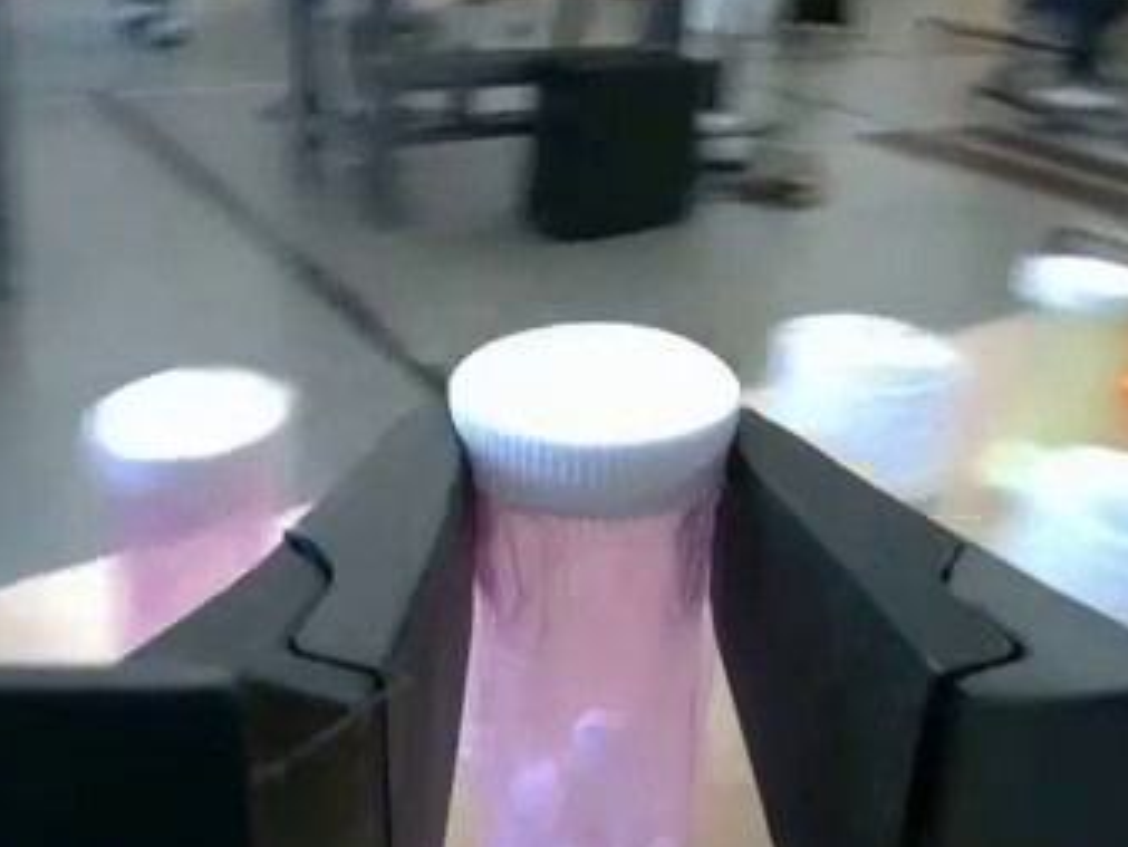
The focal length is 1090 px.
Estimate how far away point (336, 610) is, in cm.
6.5
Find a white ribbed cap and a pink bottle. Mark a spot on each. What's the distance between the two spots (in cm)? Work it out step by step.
White ribbed cap: at (590, 406), depth ~ 9.6 cm
Pink bottle: at (189, 430), depth ~ 15.7 cm
Gap across the image ~ 5.4 cm
Depth gap = 15.7 - 9.6 = 6.1 cm
Total distance = sqrt(gap across the image**2 + depth gap**2) = sqrt(5.4**2 + 6.1**2) = 8.1 cm
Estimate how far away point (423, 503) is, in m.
0.08
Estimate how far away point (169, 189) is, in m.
3.42
